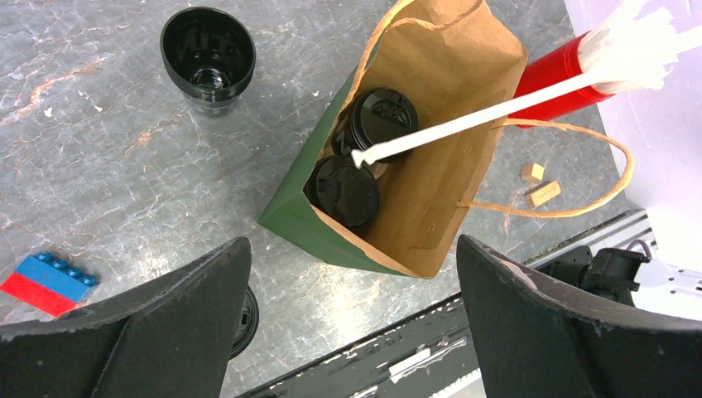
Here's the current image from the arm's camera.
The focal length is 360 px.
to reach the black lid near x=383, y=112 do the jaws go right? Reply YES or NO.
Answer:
YES
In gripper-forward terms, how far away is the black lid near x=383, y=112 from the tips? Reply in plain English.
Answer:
In the gripper's forward direction, the gap from the tips to the black lid near x=383, y=112 measures 10 in.
